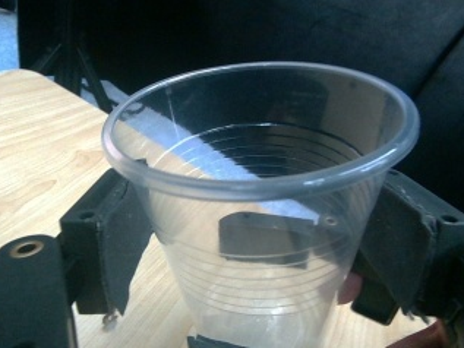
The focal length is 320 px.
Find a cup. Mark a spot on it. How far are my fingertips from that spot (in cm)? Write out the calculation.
Where the fingertips would meet: pixel (250, 191), depth ≈ 11.2 cm
Cup: pixel (253, 146), depth ≈ 13.7 cm
Forward = object depth - fingertip depth = 13.7 - 11.2 = 2.5 cm
Right of the fingertips ≈ 0.4 cm
Down from the fingertips ≈ -1.8 cm
Distance = √(forward² + right² + down²) = √(2.5² + 0.4² + (-1.8)²) = 3.1 cm
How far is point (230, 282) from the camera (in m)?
0.08
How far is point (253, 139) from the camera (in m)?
0.14
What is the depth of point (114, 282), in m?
0.08
